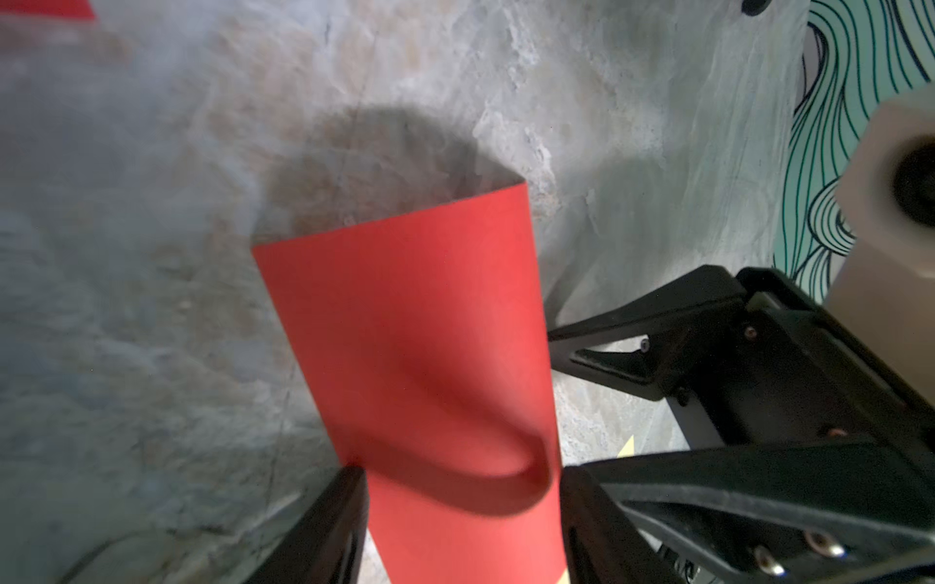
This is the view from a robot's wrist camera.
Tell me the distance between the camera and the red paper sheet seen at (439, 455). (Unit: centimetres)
9.4
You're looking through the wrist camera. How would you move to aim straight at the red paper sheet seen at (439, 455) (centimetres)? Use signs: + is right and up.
[-0.6, +0.8]
